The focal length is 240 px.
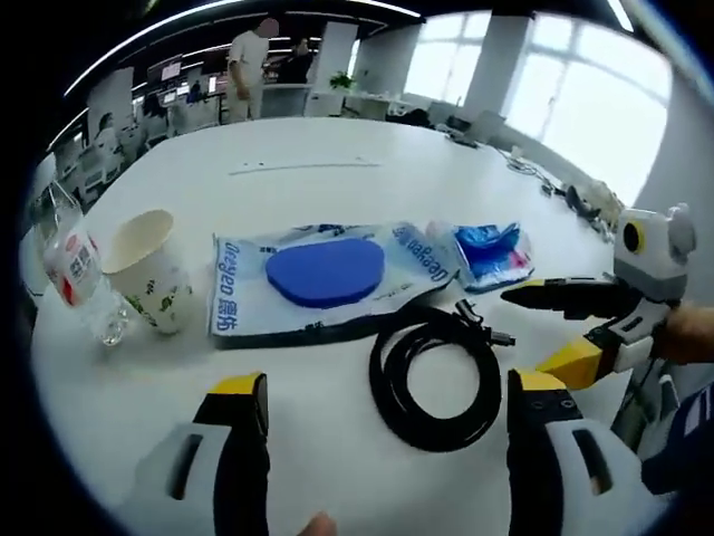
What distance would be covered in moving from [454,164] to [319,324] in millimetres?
591

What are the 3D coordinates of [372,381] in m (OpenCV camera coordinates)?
(-0.006, 0.072, 0.149)

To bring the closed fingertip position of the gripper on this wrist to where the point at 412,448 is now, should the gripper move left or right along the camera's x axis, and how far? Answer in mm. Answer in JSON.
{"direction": "right", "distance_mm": 23}

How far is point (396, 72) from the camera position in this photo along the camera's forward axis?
335.7cm

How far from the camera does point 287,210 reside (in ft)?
0.90

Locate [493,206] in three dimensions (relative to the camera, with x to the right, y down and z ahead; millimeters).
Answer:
(228, -140, 425)

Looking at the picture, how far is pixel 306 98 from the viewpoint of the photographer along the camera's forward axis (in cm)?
137.1

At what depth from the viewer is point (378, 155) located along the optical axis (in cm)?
49.1

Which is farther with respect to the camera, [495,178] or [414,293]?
[495,178]

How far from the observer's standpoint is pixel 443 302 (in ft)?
0.71

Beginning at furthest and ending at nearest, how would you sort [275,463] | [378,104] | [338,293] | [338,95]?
1. [378,104]
2. [338,95]
3. [338,293]
4. [275,463]

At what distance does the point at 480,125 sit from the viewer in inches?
65.97

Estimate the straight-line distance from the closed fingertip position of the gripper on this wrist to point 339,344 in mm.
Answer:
52

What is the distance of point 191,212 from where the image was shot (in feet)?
0.79

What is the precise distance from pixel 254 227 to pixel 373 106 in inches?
140.07

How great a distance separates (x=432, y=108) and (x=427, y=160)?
2.49 m

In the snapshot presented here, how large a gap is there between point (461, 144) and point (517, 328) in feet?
3.06

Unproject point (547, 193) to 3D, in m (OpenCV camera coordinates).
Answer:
(0.637, -0.312, 0.701)

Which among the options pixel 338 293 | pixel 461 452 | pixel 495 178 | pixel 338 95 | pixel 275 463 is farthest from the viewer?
pixel 338 95

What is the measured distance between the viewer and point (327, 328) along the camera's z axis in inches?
6.25

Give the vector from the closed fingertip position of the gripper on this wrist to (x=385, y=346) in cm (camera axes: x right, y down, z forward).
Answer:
(0.6, 0.3, 4.7)

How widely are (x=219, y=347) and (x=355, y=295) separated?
0.12 m

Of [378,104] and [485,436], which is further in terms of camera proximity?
[378,104]

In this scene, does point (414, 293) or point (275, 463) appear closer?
point (275, 463)

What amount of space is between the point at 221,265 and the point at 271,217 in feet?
0.38

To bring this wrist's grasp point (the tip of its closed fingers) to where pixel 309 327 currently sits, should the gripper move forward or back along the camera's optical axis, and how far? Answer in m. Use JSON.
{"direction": "forward", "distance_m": 0.030}

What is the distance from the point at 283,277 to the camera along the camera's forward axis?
0.605 feet
